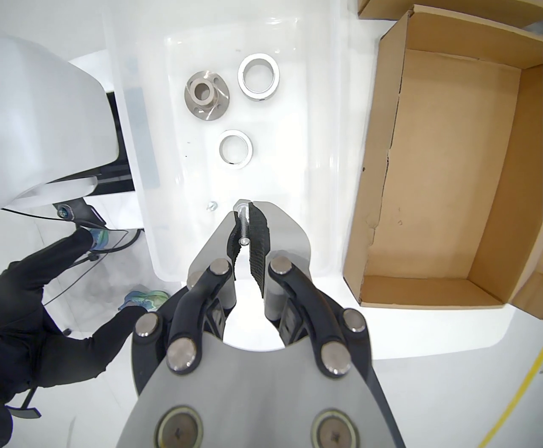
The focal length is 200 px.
* **camera depth of the small threaded bolt at (244, 220) (m):** 0.126
* **camera depth of the tiny fastener at (211, 206) (m):** 0.298
* **camera depth of pixel (393, 181) (m):** 0.269
